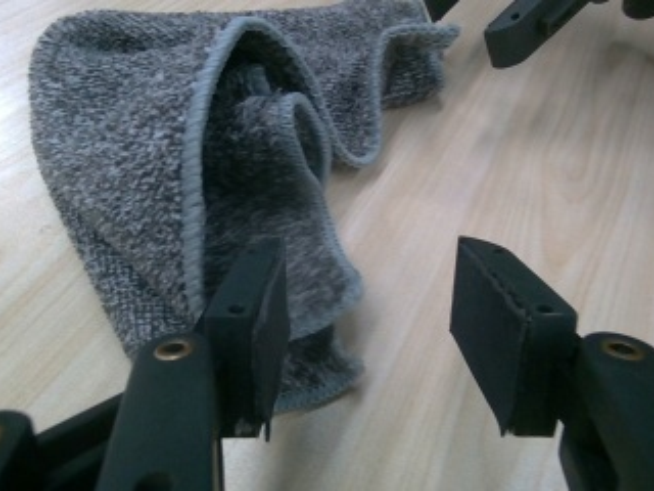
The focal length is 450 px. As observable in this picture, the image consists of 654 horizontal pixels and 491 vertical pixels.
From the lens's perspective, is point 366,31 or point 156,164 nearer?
point 156,164

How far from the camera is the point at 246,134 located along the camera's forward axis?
12.6 cm

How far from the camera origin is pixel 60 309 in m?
0.13

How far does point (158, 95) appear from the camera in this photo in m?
0.12

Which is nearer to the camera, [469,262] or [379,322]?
[469,262]

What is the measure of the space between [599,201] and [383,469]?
144mm

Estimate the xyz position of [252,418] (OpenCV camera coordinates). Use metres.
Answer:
(-0.012, 0.028, 0.073)

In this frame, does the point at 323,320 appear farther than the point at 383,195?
No

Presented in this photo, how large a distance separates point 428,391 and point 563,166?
0.414 feet

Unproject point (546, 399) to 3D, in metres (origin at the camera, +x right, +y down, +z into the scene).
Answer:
(0.036, 0.025, 0.071)

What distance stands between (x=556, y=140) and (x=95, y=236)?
7.79 inches

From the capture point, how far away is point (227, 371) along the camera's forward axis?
0.236ft

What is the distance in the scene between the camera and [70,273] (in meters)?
0.14

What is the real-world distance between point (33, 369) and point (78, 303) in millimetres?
22

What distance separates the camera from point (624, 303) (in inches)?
6.16

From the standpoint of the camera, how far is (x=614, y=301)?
156 millimetres

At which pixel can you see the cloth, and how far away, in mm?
(131, 154), 115 mm

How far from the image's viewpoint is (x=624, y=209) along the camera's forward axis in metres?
0.18
